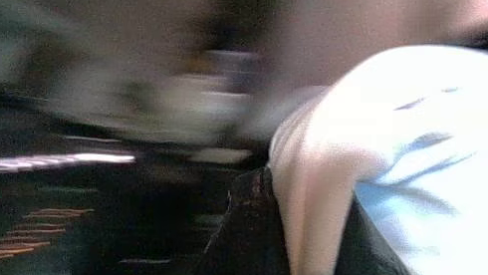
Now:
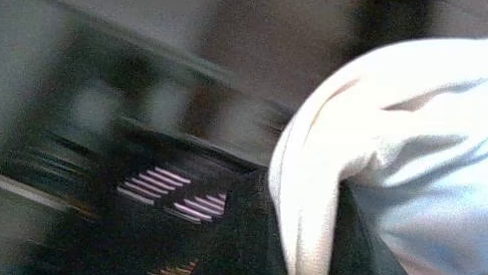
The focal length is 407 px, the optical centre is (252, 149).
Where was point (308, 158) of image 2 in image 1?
moved
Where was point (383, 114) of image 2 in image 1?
on the gripper
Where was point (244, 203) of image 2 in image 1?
on the gripper
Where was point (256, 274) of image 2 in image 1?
on the gripper
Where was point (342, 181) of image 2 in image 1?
on the gripper
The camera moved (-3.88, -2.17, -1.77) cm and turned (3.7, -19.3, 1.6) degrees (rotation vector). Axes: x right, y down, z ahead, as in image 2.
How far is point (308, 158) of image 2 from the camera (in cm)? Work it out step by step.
Match in image 1: it moved, so can't triangulate
Depth ~ 7.1 cm
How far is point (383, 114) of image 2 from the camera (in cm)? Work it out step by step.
Match in image 1: it moves with the camera, so can't triangulate
Depth ~ 8.1 cm
